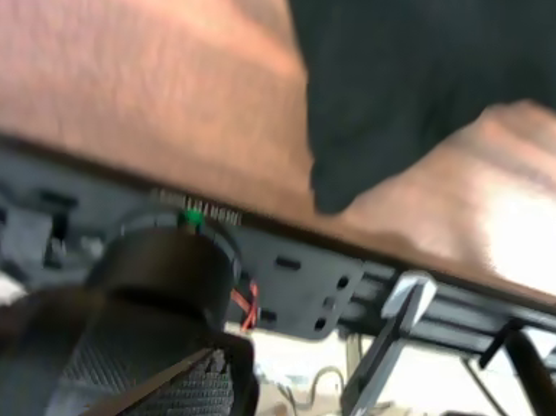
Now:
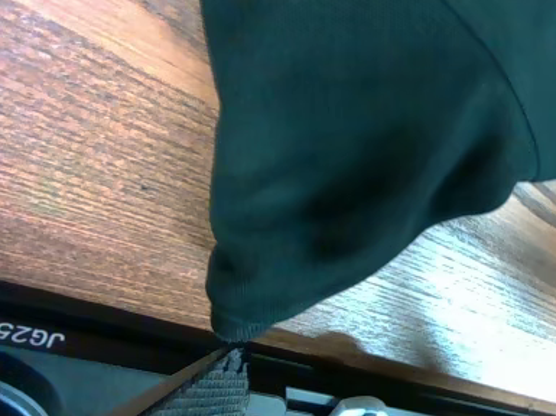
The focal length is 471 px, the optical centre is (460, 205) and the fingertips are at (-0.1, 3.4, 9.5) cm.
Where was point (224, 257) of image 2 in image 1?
[318, 165]
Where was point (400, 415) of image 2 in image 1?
[448, 291]
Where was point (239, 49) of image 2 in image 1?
[314, 42]
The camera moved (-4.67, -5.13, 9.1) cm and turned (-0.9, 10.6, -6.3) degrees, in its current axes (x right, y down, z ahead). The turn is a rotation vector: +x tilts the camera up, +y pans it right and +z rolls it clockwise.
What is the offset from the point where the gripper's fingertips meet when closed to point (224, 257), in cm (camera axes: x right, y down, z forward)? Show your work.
Match in image 1: (318, 165)
Lens distortion: small
Without the rotation = (318, 165) rotated by (0.9, -10.6, 6.3) degrees = (222, 133)
Disparity in y = 133 - 257 = -124 px
Pixels from centre = 133 - 205 = -72 px
Depth = (focal length × move down - pixels from centre × move ahead) / disparity = (471 × (-5.13) - (-72) × 9.1) / (-124) = (-2416.23 - (-655.2)) / (-124) = -1761.03 / (-124) = 14.2 cm
Right of the camera = (x - centre x) × depth / focal length = (224 - 460) × 14.2 / 471 = -7.1 cm
Down from the camera = (y - centre y) × depth / focal length = (257 - 205) × 14.2 / 471 = 1.6 cm
From the fingertips = (right, down, depth) - fingertips = (-7.1, 1.6, 14.2) - (-0.1, 3.4, 9.5) = (-7.0, -1.8, 4.7) cm
Between the fingers? no
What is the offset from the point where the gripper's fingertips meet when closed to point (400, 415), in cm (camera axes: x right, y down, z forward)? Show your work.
Match in image 1: (448, 291)
Lens distortion: small
Without the rotation = (448, 291) rotated by (0.9, -10.6, 6.3) degrees = (350, 279)
Disparity in y = 279 - 415 = -136 px
Pixels from centre = 279 - 205 = 74 px
Depth = (focal length × move down - pixels from centre × move ahead) / disparity = (471 × (-5.13) - 74 × 9.1) / (-136) = (-2416.23 - 673.4) / (-136) = -3089.63 / (-136) = 22.7 cm
Right of the camera = (x - centre x) × depth / focal length = (400 - 460) × 22.7 / 471 = -2.9 cm
Down from the camera = (y - centre y) × depth / focal length = (415 - 205) × 22.7 / 471 = 10.1 cm
From the fingertips = (right, down, depth) - fingertips = (-2.9, 10.1, 22.7) - (-0.1, 3.4, 9.5) = (-2.8, 6.7, 13.2) cm
Between the fingers? no
